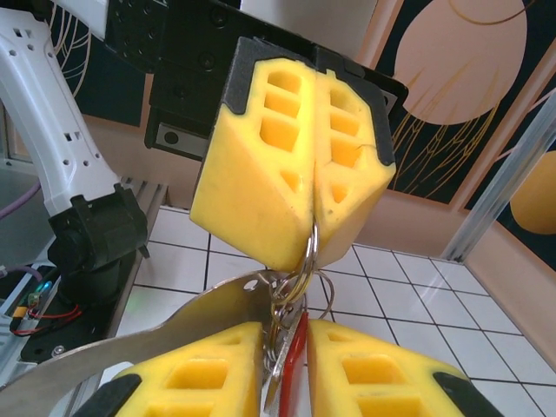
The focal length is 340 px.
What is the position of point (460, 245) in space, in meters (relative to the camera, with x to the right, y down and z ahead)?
(0.462, 0.084, 0.861)

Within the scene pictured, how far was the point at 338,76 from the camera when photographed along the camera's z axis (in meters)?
0.114

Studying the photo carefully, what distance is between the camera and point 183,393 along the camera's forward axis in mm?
59

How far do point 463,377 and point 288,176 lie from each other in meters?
0.053

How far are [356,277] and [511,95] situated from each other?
19.08 inches

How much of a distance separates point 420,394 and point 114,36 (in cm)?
25.1

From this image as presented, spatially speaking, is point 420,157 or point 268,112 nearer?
point 268,112

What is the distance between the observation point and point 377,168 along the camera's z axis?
9.3 centimetres

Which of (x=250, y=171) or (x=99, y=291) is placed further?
(x=99, y=291)

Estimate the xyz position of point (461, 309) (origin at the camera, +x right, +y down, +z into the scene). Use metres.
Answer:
(0.352, 0.187, 0.652)

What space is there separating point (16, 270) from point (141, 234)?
184 mm

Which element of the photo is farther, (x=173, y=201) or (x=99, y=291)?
(x=173, y=201)

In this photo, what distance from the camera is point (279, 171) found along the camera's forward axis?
7.8cm

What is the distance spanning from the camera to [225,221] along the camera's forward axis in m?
0.088

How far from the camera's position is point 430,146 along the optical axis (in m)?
0.727

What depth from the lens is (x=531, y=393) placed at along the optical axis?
0.521m

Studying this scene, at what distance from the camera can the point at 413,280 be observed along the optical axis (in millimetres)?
689

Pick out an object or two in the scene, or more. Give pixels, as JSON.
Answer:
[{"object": "keyring", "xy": [309, 261]}, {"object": "keys", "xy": [274, 345]}]
